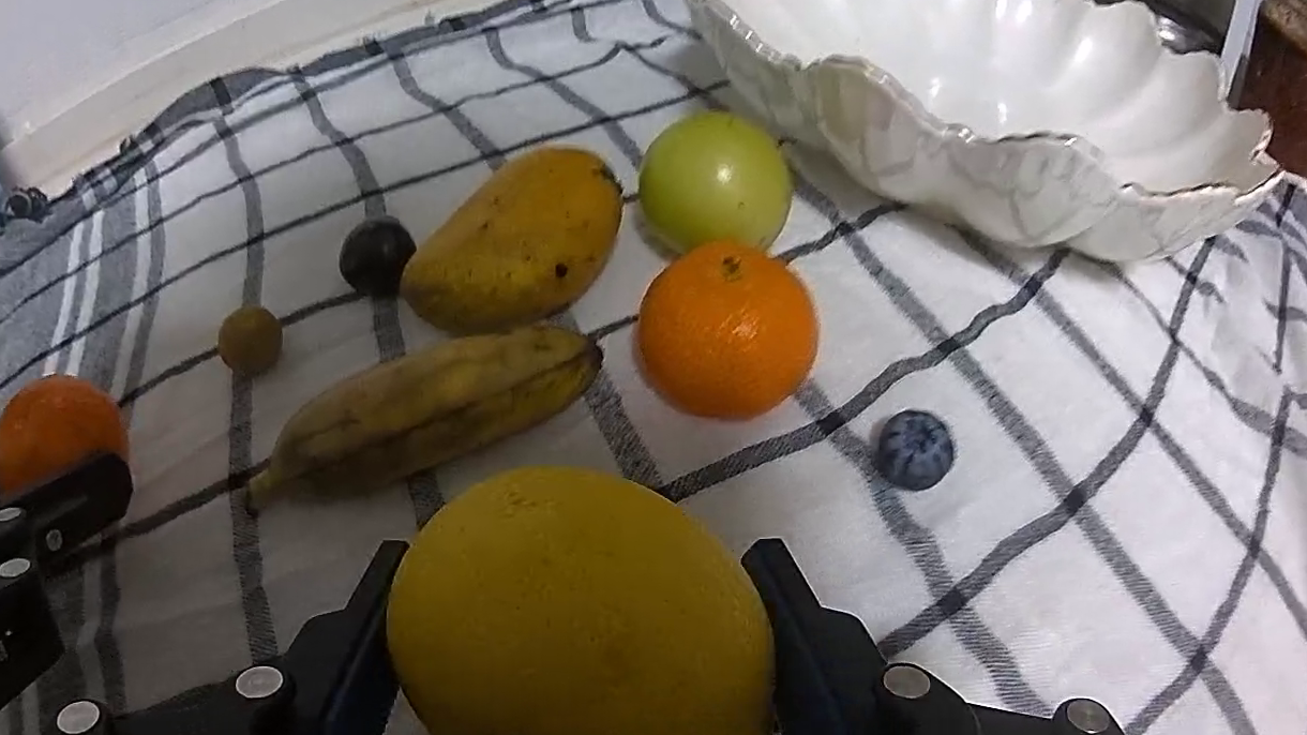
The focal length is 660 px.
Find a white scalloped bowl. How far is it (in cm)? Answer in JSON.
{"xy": [1013, 107], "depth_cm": 26.7}
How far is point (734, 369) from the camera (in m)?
0.155
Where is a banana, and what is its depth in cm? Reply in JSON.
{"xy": [389, 421], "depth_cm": 15.7}
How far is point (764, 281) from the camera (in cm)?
15.7
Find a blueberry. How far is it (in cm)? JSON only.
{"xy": [913, 455], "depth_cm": 14.7}
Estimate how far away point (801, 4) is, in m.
0.302
